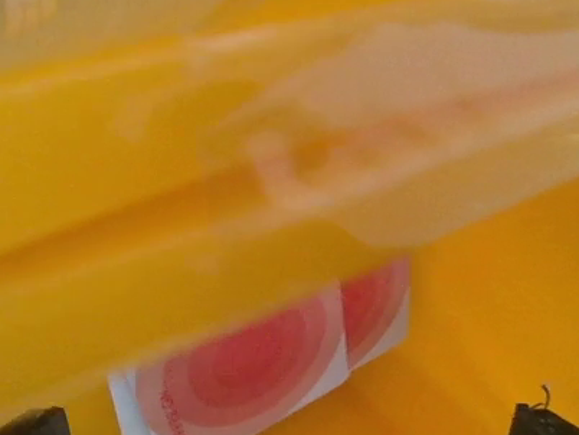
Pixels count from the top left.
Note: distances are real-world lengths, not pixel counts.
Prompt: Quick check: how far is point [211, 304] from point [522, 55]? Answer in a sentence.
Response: The distance is about 3.4 centimetres.

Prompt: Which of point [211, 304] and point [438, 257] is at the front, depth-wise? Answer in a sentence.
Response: Point [211, 304] sits closer.

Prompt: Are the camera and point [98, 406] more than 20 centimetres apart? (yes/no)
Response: No

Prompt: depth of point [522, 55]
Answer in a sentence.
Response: It's roughly 5.0 centimetres from the lens.

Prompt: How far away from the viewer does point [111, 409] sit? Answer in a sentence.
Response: It's about 13.2 centimetres away.

